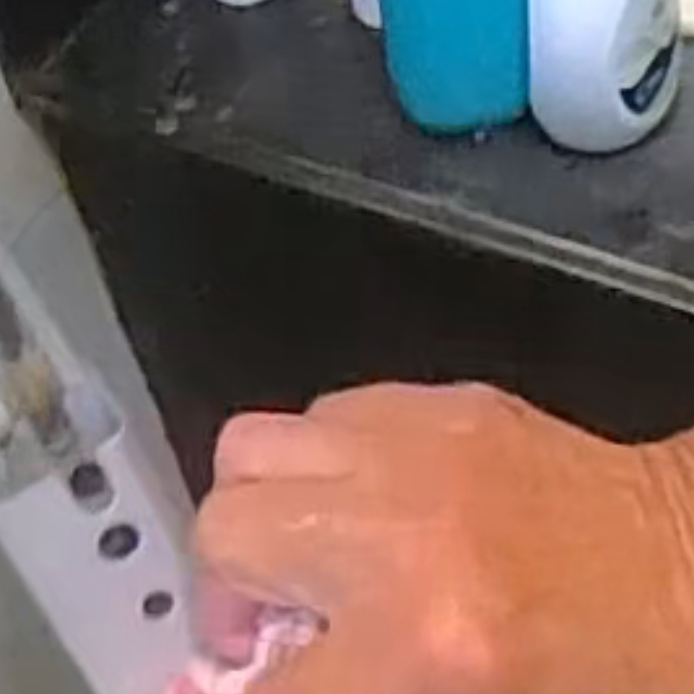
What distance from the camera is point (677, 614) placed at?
0.32m

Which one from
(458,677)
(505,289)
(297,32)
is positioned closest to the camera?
(458,677)

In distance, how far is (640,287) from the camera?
0.73 meters

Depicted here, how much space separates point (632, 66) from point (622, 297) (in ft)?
0.38

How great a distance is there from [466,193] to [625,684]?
486 mm

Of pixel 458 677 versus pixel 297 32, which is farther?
pixel 297 32

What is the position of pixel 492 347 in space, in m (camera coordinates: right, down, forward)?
(0.077, 0.000, 0.792)

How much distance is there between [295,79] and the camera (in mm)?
839

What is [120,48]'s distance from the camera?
85.9 centimetres

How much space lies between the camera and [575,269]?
2.429 feet

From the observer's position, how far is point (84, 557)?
13.41 inches

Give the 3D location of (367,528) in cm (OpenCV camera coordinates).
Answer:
(0.4, 3.8, 31.4)

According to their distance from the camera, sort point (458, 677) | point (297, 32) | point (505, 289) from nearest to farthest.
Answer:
point (458, 677) < point (505, 289) < point (297, 32)

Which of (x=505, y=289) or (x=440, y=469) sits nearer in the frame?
(x=440, y=469)

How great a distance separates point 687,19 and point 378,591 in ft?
1.95

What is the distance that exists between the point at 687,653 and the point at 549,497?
42 mm

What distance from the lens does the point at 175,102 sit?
32.86 inches

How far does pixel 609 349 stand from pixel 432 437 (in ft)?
1.43

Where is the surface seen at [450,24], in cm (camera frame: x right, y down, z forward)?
(5.3, -16.3, 74.3)

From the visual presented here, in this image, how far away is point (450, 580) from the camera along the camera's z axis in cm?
30.7

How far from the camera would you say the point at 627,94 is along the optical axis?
0.73 m

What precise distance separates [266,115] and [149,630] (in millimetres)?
503
